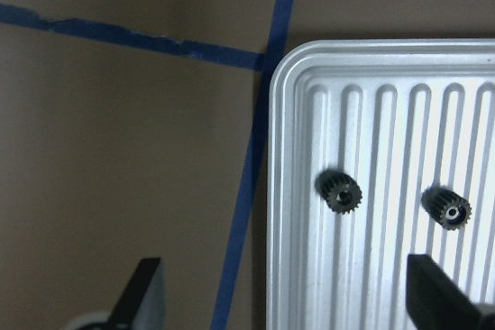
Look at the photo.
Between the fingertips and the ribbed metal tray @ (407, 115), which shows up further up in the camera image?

the ribbed metal tray @ (407, 115)

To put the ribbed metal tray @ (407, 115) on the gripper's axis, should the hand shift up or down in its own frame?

up

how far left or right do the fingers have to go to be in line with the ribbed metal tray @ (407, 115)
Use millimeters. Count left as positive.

-79

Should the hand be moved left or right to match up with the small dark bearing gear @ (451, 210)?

right

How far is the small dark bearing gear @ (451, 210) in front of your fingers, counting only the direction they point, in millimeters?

94

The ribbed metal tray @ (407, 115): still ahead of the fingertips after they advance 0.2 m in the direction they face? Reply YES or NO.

NO

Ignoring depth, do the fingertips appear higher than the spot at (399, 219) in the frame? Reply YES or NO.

NO

